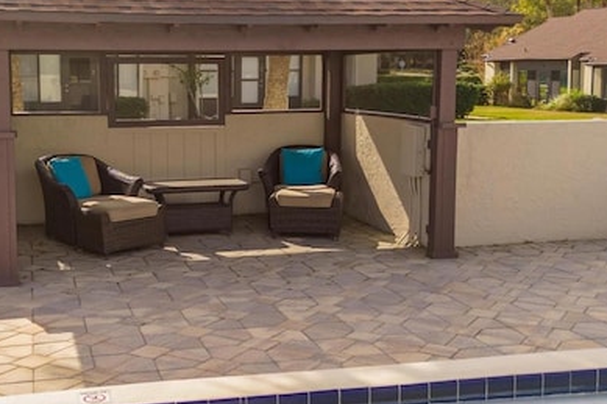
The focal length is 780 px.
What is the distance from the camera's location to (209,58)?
10294 millimetres

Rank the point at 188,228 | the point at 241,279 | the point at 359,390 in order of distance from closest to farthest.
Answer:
the point at 359,390 < the point at 241,279 < the point at 188,228

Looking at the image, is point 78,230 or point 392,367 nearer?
point 392,367

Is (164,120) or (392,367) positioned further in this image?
(164,120)

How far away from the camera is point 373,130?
1002cm

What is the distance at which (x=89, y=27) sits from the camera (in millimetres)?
7095

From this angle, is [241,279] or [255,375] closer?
[255,375]

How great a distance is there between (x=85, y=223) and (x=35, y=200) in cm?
199

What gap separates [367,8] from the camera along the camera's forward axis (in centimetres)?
793

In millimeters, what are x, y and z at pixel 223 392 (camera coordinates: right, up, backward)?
(-484, -1150, -4738)

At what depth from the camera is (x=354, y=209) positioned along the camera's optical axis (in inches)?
424

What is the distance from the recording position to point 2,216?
6996 mm

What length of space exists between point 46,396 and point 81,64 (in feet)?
20.5

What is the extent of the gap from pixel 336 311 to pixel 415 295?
0.89 meters

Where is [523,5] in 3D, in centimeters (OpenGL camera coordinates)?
(1503, 1352, -5441)

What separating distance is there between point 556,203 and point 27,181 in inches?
257

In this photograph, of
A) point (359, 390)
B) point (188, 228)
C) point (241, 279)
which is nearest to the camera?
point (359, 390)

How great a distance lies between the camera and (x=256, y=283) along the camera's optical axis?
7.38 m

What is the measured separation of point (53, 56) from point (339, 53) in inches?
154

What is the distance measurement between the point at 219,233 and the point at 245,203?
147 centimetres

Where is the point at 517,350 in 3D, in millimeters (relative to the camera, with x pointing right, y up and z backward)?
(1511, -1050, -5761)

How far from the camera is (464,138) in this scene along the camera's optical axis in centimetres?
887

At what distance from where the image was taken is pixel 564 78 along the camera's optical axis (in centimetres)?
4117
